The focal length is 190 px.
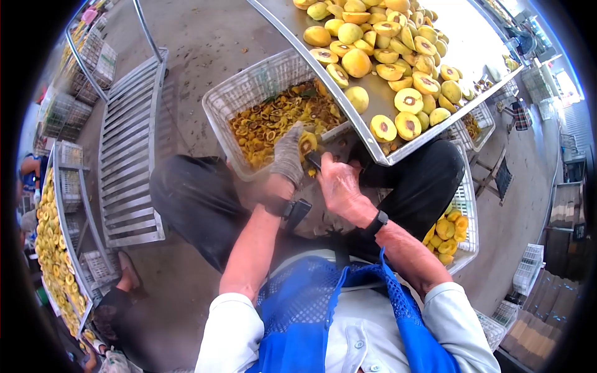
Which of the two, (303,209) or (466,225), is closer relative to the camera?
(303,209)

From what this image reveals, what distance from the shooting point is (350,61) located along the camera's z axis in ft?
1.20

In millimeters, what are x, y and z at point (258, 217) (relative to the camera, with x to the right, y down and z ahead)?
(-92, 49, 348)

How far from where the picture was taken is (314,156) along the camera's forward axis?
41.4 cm

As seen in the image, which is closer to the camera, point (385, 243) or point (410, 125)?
point (385, 243)

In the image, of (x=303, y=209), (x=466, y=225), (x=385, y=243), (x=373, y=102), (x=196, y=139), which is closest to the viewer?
(x=385, y=243)

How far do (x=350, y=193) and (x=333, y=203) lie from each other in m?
0.04

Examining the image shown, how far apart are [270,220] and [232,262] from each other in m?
0.11

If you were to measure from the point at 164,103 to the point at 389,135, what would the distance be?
1130 mm

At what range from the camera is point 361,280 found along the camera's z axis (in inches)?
12.52

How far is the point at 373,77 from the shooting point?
0.43 metres

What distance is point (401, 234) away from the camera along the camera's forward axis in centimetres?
33.0

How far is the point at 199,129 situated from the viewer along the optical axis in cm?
78.4

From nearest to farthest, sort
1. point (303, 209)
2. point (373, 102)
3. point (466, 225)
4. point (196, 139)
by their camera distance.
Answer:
1. point (303, 209)
2. point (373, 102)
3. point (466, 225)
4. point (196, 139)

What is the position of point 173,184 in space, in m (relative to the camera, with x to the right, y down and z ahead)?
(-0.244, -0.013, 0.286)

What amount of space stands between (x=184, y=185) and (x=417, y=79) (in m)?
0.58

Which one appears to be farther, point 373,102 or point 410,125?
point 373,102

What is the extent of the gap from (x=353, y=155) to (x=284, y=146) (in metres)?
0.45

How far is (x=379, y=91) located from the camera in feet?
1.42

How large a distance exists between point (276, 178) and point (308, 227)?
437 millimetres

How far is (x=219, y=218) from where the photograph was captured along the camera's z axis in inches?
13.34

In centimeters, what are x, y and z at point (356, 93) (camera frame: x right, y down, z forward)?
(11.3, -22.2, 38.3)

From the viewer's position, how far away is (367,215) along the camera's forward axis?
352 millimetres
